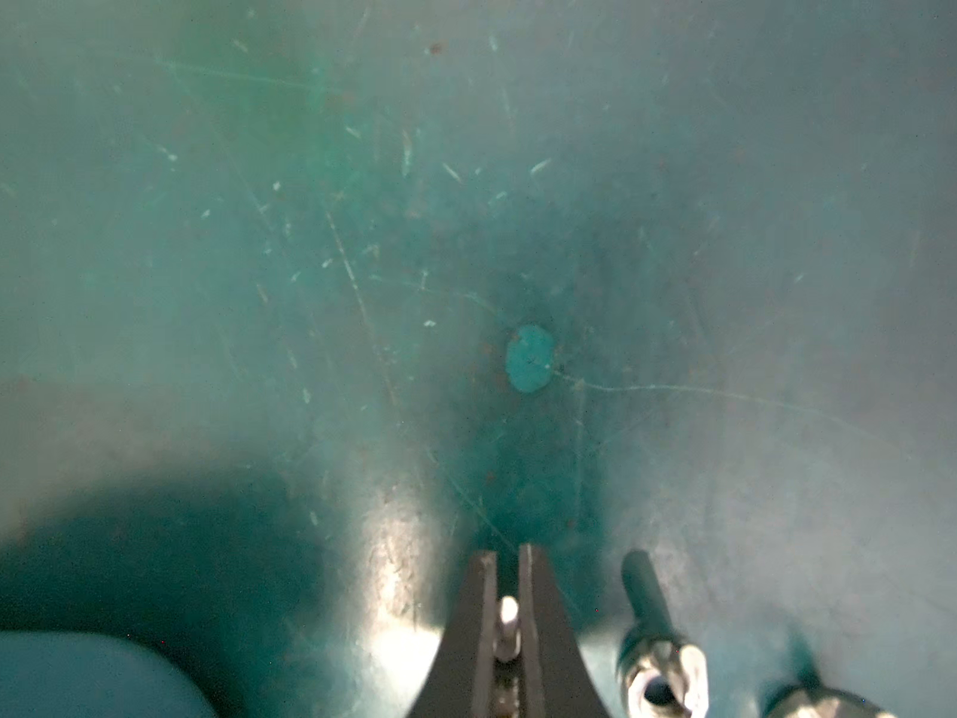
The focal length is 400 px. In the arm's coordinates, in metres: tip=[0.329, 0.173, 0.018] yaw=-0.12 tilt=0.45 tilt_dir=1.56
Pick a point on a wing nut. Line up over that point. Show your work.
Wing nut: pixel (507, 611)
Spot straight below the gripper: (482, 569)
Offset right in the image: about 0.006 m
Offset up in the image: about 0.003 m
Image right, in the arm's axes = (cos(yaw), sin(yaw)) = (cos(-0.12), sin(-0.12)) = (0.993, -0.120)
Image up, in the arm's axes = (-sin(yaw), cos(yaw)) = (0.120, 0.993)
Move = offset right * image right + offset up * image up = 0.006 * (0.993, -0.120) + 0.003 * (0.120, 0.993) = (0.006, 0.002) m
Goal = tip + move = (0.329, 0.173) + (0.006, 0.002) = (0.335, 0.175) m
Distance to move = sqrt(0.006^2 + 0.002^2) = 0.006 m
Lined up before moving (within 0.02 m)? 0.006 < 0.02, so yes
